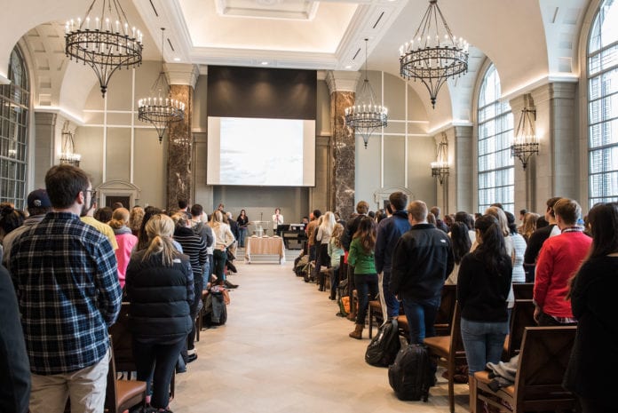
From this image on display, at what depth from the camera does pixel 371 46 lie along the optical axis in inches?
603

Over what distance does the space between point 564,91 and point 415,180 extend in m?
8.63

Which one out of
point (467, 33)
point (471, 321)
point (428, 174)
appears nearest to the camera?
point (471, 321)

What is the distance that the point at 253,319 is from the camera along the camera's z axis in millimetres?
7539

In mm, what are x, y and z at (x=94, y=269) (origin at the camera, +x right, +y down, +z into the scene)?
(-980, 288, 2246)

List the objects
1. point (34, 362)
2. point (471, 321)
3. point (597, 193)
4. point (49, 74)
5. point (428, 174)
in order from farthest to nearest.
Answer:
point (428, 174) → point (49, 74) → point (597, 193) → point (471, 321) → point (34, 362)

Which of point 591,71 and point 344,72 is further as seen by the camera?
point 344,72

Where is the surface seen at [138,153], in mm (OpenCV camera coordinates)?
(-6289, -1970, 18172)

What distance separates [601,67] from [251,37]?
1070cm

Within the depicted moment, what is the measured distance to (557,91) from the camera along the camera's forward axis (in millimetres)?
10992

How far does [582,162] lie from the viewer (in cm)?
1091

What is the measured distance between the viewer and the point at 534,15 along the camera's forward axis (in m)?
10.5

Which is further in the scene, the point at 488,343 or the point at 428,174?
the point at 428,174

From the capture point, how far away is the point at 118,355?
12.5 ft

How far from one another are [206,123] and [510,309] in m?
16.3

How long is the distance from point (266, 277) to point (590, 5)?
9.50 metres

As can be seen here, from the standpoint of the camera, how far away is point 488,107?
52.2 ft

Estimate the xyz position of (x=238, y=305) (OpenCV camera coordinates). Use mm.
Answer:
(-1247, 1741, 8680)

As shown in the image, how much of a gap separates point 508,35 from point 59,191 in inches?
460

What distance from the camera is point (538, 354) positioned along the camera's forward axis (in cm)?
297

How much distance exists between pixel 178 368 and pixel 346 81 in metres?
14.7

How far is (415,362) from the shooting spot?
4.20 metres

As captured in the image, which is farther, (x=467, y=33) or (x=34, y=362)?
(x=467, y=33)
